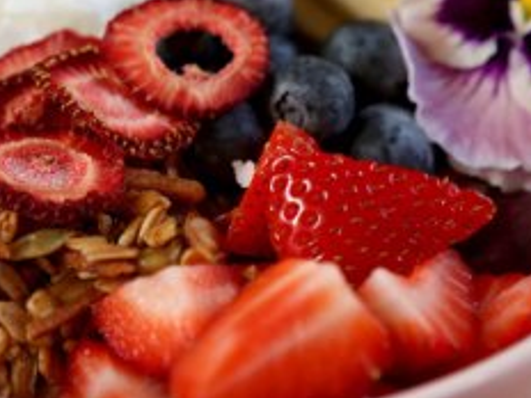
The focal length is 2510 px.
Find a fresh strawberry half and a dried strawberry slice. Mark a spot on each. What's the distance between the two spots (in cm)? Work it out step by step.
Fresh strawberry half: at (369, 213), depth ≈ 34.8 cm
Dried strawberry slice: at (193, 78), depth ≈ 37.0 cm
Gap across the image ≈ 3.2 cm
Depth gap = 37.0 − 34.8 = 2.2 cm
Straight-line distance = √(gap across the image² + depth gap²) = √(3.2² + 2.2²) = 3.9 cm
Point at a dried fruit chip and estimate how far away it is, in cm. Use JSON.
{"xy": [44, 172], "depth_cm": 35.6}
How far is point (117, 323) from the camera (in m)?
0.339
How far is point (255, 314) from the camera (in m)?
0.324
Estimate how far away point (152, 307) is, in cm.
33.7
